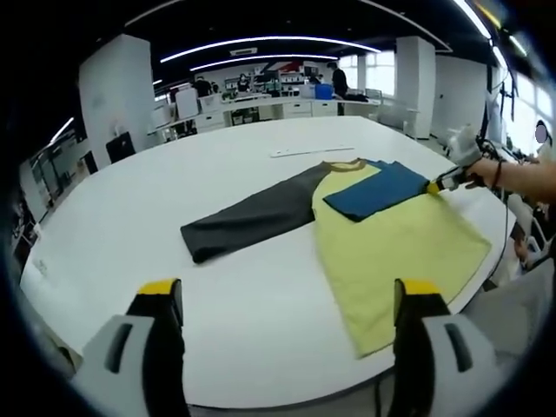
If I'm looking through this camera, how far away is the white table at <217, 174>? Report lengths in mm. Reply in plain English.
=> The white table at <217, 174> sits about 497 millimeters away.
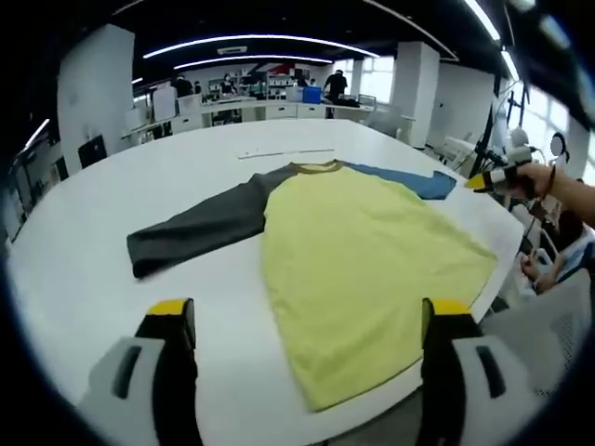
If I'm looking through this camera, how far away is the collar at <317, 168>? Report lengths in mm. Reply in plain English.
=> The collar at <317, 168> sits about 436 millimeters away.
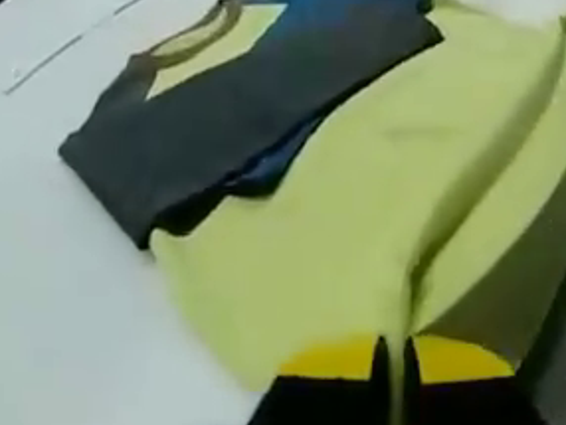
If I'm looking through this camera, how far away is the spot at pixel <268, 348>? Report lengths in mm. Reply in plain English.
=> The spot at pixel <268, 348> sits about 189 millimeters away.
